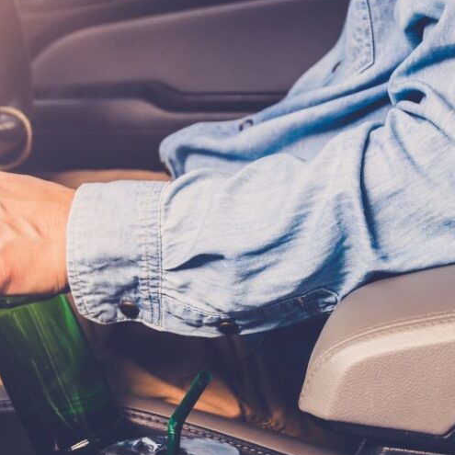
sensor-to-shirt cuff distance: 84 cm
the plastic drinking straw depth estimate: 74 cm
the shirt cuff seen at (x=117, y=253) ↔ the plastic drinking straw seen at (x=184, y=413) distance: 14 cm
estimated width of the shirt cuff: 6 cm
